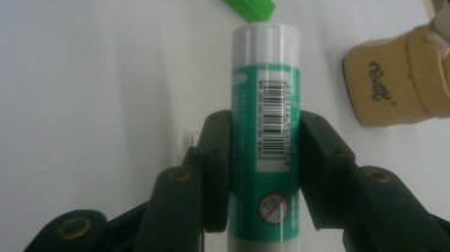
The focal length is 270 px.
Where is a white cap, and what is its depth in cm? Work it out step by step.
Location: (266, 42)
Endpoints: (233, 46), (298, 43)
Apparent size = √((298 - 233)² + (46 - 43)²) = 65 px
True size ≈ 2.0 cm
Depth = focal length × true size / apparent size = 270 × 2.0 / 65 = 8.3 cm
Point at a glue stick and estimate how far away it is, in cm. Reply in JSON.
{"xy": [263, 227], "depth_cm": 7.3}
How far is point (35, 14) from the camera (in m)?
0.130
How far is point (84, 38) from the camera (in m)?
0.140
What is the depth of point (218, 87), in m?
0.177
